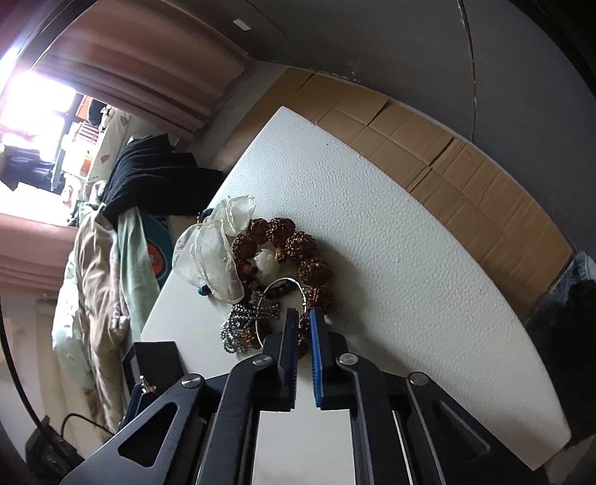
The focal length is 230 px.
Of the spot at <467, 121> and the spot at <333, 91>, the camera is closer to the spot at <467, 121>.
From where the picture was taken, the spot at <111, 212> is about 56.4 centimetres away.
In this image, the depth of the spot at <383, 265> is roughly 12.2 centimetres.
